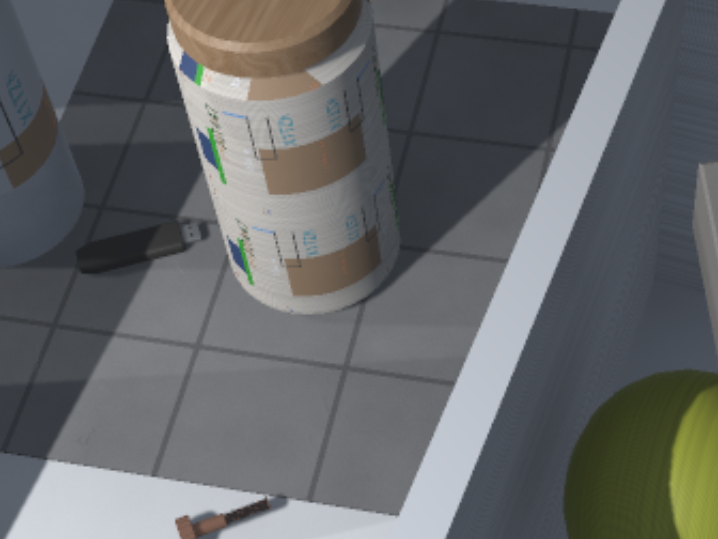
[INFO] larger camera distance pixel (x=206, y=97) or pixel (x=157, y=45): Pixel (x=157, y=45)
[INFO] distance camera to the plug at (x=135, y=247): 0.573 m
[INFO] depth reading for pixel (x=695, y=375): 0.386 m
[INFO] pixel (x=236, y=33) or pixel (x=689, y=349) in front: Pixel (x=236, y=33)
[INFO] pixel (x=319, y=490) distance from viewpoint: 0.513 m
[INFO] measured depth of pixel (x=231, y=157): 0.482 m
